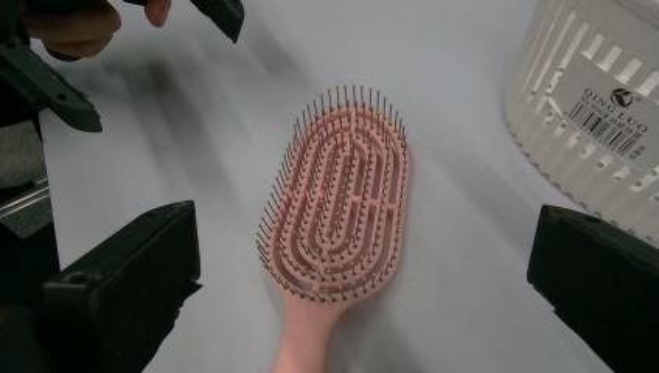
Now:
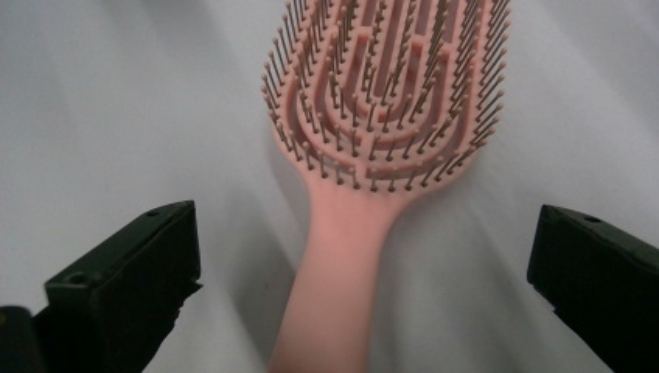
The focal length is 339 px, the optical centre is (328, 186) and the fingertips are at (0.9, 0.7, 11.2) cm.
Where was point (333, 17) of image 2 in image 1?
[303, 186]
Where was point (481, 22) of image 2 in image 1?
[396, 184]
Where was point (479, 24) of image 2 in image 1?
[395, 185]
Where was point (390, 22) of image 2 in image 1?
[338, 188]
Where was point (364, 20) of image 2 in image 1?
[322, 188]
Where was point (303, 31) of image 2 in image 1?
[285, 194]
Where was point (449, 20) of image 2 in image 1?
[374, 185]
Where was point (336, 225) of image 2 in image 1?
[299, 325]
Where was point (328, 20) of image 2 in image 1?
[300, 187]
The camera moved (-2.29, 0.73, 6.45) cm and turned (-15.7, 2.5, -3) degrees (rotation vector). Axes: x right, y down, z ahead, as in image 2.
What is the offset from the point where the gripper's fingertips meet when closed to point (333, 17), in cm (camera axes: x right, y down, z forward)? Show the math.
In image 1: (303, 186)
Lens distortion: small
Corrected for the turn = (303, 186) rotated by (15.7, -2.5, 3) degrees = (289, 89)
Shift in y = 89 - 17 = 72 px
Pixels from centre = 89 - 186 = -97 px
Depth = (focal length · move down - pixels from centre · move ahead) / shift = (339 · 0.73 - (-97) · 6.45) / 72 = (247.47 - (-625.65)) / 72 = 873.12 / 72 = 12.1 cm
Right of the camera = (x - centre x) · depth / focal length = (333 - 328) · 12.1 / 339 = 0.2 cm
Down from the camera = (y - centre y) · depth / focal length = (17 - 186) · 12.1 / 339 = -6.0 cm
From the fingertips = (right, down, depth) - fingertips = (0.2, -6.0, 12.1) - (0.9, 0.7, 11.2) = (-0.7, -6.7, 0.9) cm
Between the fingers? no
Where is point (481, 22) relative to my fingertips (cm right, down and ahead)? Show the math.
In image 1: (396, 184)
Lens distortion: small
Corrected for the turn = (396, 184) rotated by (15.7, -2.5, 3) degrees = (385, 92)
Shift in x = 385 - 481 = -96 px
Pixels from centre = 385 - 328 = 57 px
Depth = (focal length · move right - pixels from centre · move ahead) / shift = (339 · (-2.29) - 57 · 6.45) / (-96) = (-776.31 - 367.65) / (-96) = -1143.96 / (-96) = 11.9 cm
Right of the camera = (x - centre x) · depth / focal length = (481 - 328) · 11.9 / 339 = 5.4 cm
Down from the camera = (y - centre y) · depth / focal length = (22 - 186) · 11.9 / 339 = -5.8 cm
From the fingertips = (right, down, depth) - fingertips = (5.4, -5.8, 11.9) - (0.9, 0.7, 11.2) = (4.5, -6.5, 0.7) cm
Between the fingers? no
